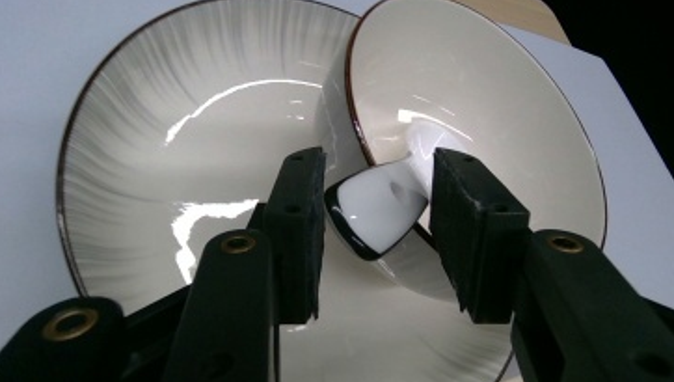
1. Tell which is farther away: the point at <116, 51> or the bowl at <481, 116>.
bowl at <481, 116>
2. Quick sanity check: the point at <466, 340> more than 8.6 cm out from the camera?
yes
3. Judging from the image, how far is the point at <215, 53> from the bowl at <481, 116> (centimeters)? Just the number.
11.8
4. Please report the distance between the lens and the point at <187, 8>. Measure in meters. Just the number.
0.153
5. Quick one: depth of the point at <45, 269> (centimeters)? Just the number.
13.0
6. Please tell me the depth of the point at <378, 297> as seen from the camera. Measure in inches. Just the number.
6.5
